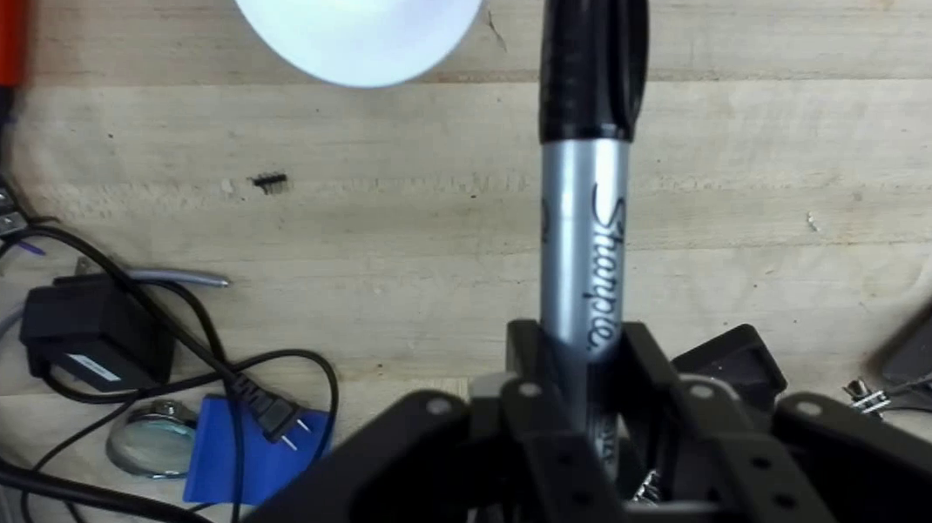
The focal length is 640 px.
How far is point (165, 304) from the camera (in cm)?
34.2
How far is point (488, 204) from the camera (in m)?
0.316
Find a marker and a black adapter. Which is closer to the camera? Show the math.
Marker: at (594, 30), depth ~ 13.5 cm
Black adapter: at (91, 332), depth ~ 28.8 cm
Depths: 13.5 < 28.8
Closer: marker
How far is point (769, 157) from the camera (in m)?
0.310
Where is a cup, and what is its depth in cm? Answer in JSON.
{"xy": [366, 34], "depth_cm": 19.4}
